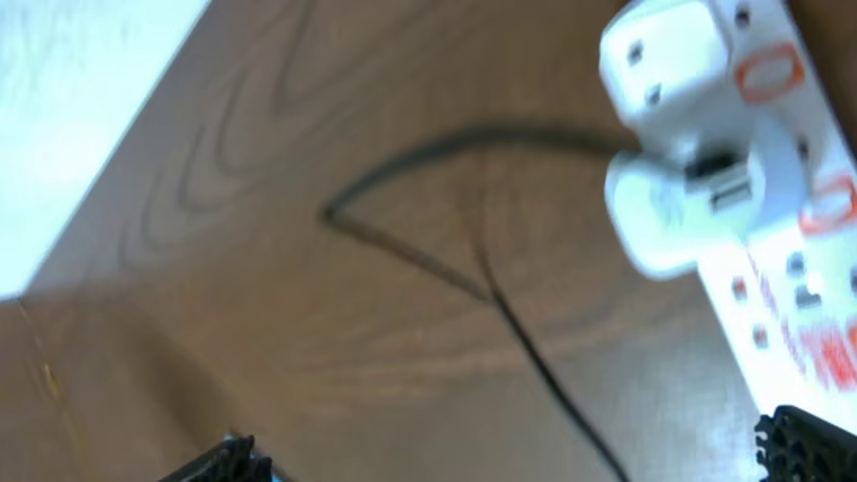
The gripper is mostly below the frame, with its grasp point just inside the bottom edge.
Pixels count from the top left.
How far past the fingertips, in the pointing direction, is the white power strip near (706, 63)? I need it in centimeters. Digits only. 14.1
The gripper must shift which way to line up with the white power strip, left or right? right
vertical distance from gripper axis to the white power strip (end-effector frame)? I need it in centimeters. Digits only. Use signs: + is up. 6.6
